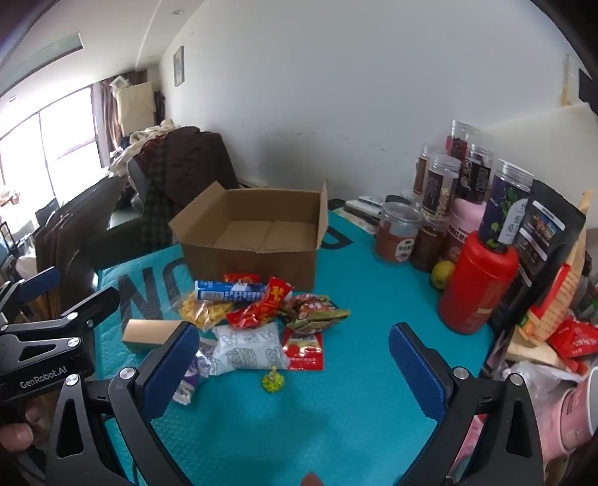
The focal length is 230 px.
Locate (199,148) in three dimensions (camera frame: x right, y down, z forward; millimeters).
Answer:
(-413, -456, 853)

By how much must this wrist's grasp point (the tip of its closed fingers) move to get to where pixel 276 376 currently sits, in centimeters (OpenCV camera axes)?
(-2.3, 10.4, 11.1)

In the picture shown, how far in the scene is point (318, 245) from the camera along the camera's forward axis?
0.336 metres

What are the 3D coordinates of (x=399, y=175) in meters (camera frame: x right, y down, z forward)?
(0.279, -0.211, 0.543)

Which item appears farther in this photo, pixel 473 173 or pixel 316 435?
pixel 473 173

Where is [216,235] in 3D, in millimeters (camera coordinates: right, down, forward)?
(-180, -45, 504)

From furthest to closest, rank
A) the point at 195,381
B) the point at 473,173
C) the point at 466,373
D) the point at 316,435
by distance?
1. the point at 473,173
2. the point at 195,381
3. the point at 316,435
4. the point at 466,373

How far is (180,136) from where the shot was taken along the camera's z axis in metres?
0.796

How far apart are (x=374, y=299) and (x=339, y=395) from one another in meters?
0.181

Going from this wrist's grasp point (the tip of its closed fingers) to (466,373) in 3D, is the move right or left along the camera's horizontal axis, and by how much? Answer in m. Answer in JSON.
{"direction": "right", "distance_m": 0.062}

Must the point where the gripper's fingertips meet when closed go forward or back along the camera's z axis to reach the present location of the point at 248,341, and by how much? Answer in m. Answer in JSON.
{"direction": "forward", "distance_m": 0.129}

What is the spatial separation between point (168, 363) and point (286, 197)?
0.496 m

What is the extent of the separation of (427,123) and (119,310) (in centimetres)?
77.0

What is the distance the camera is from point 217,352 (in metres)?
0.253

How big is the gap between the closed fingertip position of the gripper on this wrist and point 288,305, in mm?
196

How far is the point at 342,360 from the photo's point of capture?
284 millimetres

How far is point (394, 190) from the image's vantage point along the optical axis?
573mm

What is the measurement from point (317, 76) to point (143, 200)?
81.2 cm

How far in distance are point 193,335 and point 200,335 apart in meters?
0.251

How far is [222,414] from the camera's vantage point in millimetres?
219

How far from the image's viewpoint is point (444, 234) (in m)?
0.376

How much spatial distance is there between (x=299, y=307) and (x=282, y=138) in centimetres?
76.4

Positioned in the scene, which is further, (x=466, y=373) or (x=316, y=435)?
(x=316, y=435)

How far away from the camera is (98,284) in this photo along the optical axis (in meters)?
0.362

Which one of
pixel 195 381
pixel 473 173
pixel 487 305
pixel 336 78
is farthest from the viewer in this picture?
pixel 336 78

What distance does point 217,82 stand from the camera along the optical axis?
1012mm

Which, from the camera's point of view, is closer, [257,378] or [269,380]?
[269,380]
